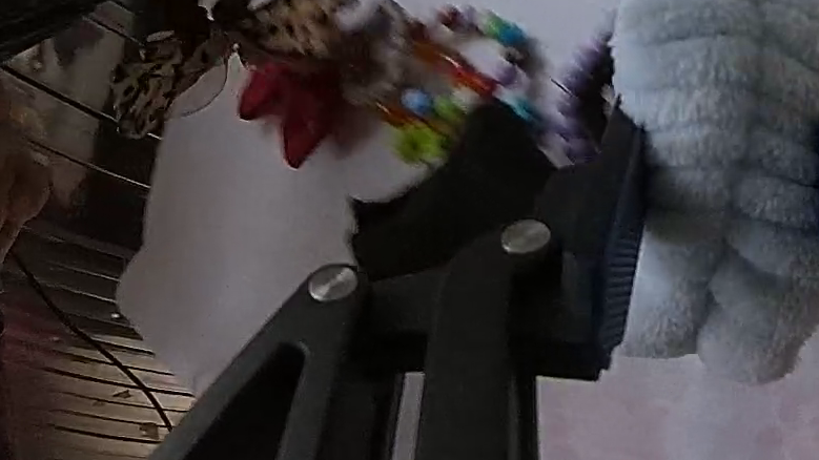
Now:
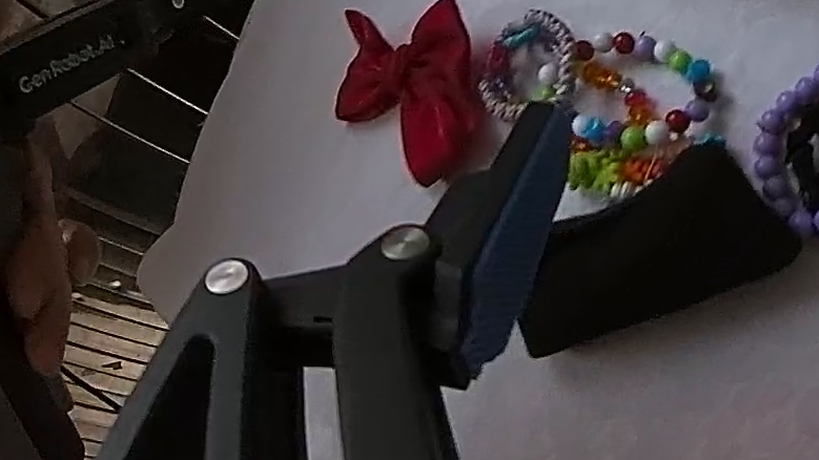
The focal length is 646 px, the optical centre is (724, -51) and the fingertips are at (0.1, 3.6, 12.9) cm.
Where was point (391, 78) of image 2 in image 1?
[277, 71]
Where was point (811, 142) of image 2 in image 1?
[601, 89]
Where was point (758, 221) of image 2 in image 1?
[505, 169]
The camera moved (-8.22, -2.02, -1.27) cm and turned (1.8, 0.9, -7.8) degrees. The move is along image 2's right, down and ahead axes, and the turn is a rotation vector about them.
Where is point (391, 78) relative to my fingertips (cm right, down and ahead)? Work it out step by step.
In image 1: (277, 71)
Lens distortion: too large to triangulate
Depth by eye ≈ 27.9 cm
Right of the camera ≈ -16.1 cm
Down from the camera ≈ 6.3 cm
From the fingertips = (right, down, depth) − fingertips = (-16.1, 6.3, 27.9) − (0.1, 3.6, 12.9) = (-16.2, 2.7, 15.0) cm
Is that point where the fingertips would close? no
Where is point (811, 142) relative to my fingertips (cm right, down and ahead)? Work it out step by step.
In image 1: (601, 89)
Lens distortion: small
Without the rotation = (601, 89) rotated by (-1.8, -0.9, 7.8) degrees = (570, 92)
Parallax in x = 570 − 811 = -241 px
Pixels from centre = 570 − 724 = -154 px
Depth = (focal length × move right − pixels from centre × move ahead) / parallax = (646 × (-8.22) − (-154) × (-1.27)) / (-241) = (-5310.12 − 195.58) / (-241) = -5505.7 / (-241) = 22.8 cm
Right of the camera ≈ 3.2 cm
Down from the camera ≈ 7.1 cm
From the fingertips = (right, down, depth) − fingertips = (3.2, 7.1, 22.8) − (0.1, 3.6, 12.9) = (3.1, 3.5, 9.9) cm
Is that point where the fingertips would close? no
